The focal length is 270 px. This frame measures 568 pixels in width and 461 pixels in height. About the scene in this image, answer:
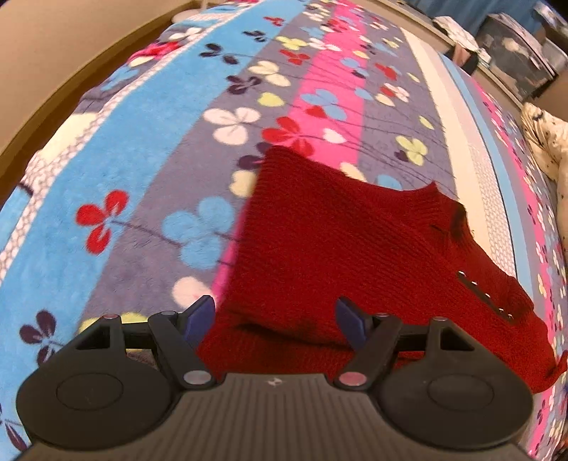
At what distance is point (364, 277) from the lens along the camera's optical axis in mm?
223

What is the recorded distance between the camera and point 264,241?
0.218m

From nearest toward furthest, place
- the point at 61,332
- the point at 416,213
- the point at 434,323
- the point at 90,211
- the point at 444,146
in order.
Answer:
the point at 434,323, the point at 61,332, the point at 90,211, the point at 416,213, the point at 444,146

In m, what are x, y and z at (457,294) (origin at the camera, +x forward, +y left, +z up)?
(0.247, -0.207, -0.066)

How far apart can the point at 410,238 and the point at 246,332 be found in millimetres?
180

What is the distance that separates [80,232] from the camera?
7.90 inches

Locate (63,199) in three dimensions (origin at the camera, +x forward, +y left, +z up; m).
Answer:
(0.205, 0.221, 0.039)

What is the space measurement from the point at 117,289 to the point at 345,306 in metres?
0.185

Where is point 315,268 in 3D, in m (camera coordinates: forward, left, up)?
(0.216, -0.031, -0.026)

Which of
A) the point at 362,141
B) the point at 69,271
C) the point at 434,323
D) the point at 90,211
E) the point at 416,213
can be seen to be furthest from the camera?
the point at 362,141

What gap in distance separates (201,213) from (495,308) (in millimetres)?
402

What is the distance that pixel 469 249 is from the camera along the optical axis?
0.307 metres

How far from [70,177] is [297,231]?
24.8 centimetres

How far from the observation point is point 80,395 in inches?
1.64

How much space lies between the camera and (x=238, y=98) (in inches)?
12.93

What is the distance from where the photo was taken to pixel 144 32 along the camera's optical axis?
106.2cm

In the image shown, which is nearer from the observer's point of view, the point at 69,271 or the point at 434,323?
the point at 434,323

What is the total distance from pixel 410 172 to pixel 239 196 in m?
0.271

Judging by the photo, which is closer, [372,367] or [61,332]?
[372,367]

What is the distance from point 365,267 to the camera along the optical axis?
227 mm

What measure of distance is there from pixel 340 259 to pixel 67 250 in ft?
0.833

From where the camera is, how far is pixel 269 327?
0.630 feet
